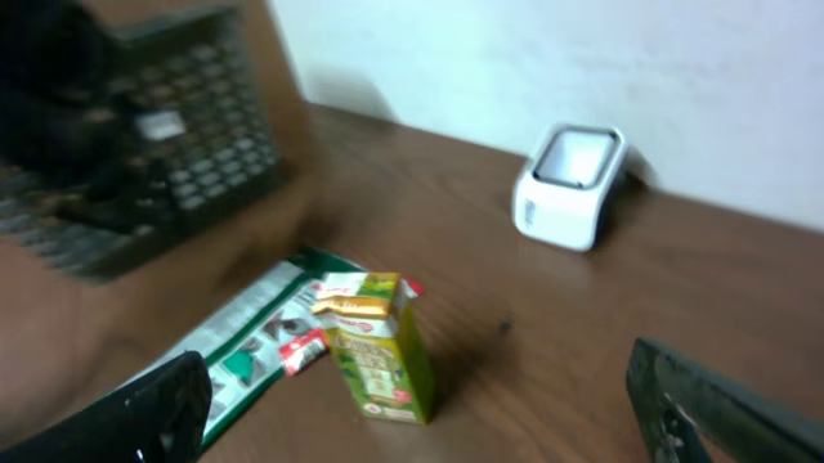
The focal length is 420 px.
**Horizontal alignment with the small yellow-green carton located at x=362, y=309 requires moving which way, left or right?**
For the small yellow-green carton located at x=362, y=309, it's left.

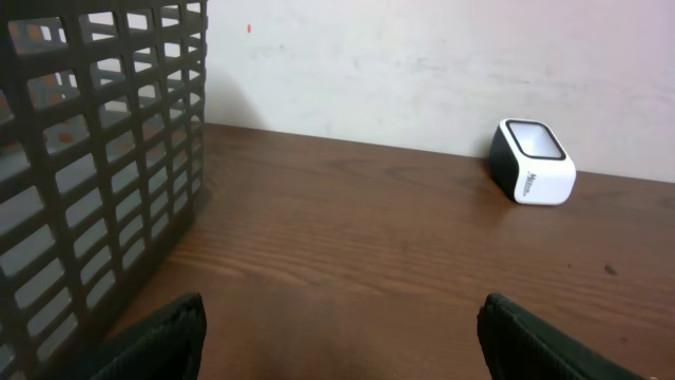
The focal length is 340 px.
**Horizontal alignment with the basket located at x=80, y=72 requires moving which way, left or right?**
For the basket located at x=80, y=72, it's left.

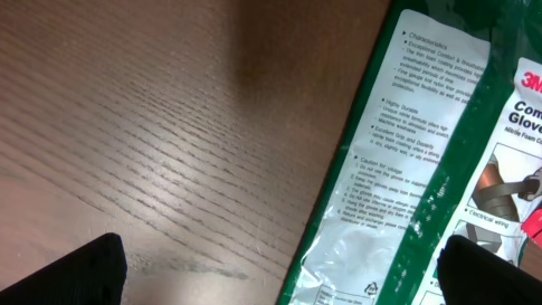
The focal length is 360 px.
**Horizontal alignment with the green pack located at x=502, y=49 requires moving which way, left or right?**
For the green pack located at x=502, y=49, it's right.

